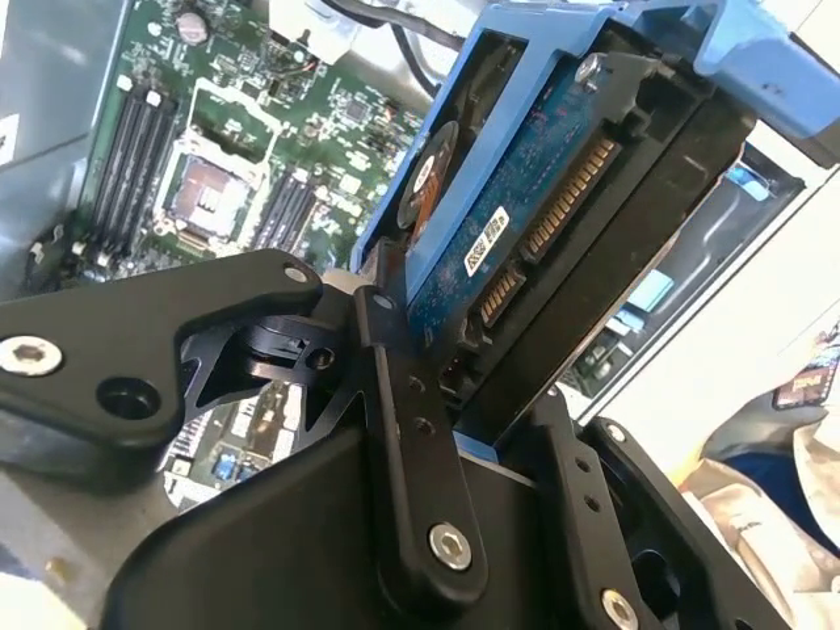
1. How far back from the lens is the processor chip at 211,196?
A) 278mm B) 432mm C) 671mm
B
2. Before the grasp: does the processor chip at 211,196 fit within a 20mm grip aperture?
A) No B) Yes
A
